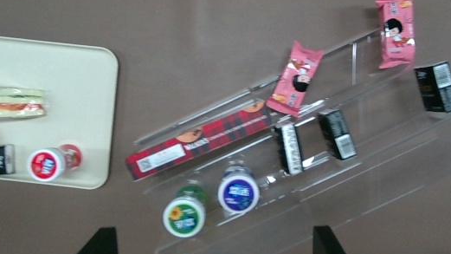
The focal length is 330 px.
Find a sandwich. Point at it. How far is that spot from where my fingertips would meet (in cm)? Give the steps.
Where the fingertips would meet: at (218, 229), depth ≈ 15.5 cm
Sandwich: at (2, 101), depth ≈ 57.7 cm
Ahead = object depth - fingertip depth = 57.7 - 15.5 = 42.2 cm
Right of the fingertips ≈ -40.4 cm
Down from the fingertips ≈ -7.6 cm
Distance = √(ahead² + right² + down²) = √(42.2² + (-40.4)² + (-7.6)²) = 58.9 cm
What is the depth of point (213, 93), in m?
0.62
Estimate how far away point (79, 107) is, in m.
0.62
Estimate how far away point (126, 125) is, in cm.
62.7
